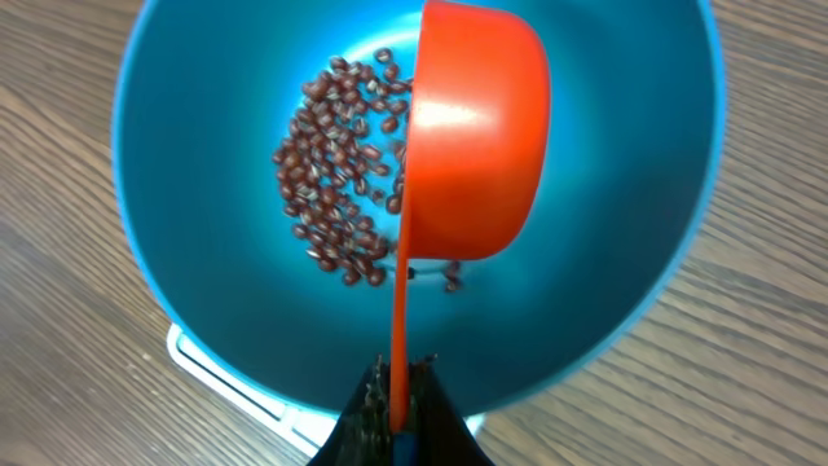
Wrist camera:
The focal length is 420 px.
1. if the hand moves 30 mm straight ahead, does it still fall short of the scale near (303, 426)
yes
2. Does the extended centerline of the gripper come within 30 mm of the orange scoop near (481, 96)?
no
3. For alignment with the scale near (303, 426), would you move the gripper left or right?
left
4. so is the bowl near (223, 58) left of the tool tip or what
yes
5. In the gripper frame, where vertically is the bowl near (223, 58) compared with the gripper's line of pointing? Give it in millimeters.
up 65 mm
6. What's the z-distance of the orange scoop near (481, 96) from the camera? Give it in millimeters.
roughly 90 mm
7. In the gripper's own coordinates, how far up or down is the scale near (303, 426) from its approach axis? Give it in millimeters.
down 93 mm
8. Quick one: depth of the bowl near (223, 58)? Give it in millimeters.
roughly 150 mm
